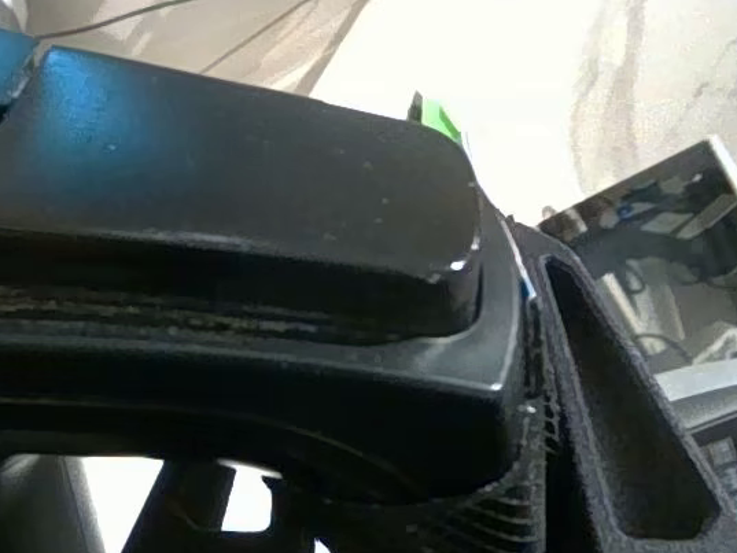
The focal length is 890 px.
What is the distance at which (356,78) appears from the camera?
3.259 feet

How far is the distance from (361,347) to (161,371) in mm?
15

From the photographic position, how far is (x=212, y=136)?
0.078m

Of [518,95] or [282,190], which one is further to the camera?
[518,95]

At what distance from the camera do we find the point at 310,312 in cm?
6.8

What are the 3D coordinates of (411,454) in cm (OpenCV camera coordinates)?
(0.3, 1.4, 6.9)

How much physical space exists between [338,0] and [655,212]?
2.544 feet

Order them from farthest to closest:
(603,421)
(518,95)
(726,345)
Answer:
1. (518,95)
2. (726,345)
3. (603,421)

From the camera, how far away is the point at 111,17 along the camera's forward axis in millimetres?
1481

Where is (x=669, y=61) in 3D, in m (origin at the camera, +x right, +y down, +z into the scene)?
(0.500, -0.357, 1.491)

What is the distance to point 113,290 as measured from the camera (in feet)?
0.217

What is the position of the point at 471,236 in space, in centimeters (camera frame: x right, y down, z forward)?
(0.8, -0.3, 7.3)

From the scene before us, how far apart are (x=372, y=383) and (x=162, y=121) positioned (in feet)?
0.103

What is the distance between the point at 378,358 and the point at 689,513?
34 millimetres

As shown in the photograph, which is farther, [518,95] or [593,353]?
[518,95]

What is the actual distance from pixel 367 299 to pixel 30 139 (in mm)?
31

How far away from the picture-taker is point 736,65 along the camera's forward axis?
147.1 cm

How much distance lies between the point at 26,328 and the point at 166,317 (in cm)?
1.0

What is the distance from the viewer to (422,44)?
1296 millimetres

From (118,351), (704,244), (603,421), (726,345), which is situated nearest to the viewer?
(118,351)

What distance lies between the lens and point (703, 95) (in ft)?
4.934

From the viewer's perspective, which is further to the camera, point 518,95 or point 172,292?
point 518,95

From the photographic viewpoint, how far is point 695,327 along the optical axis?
615 millimetres
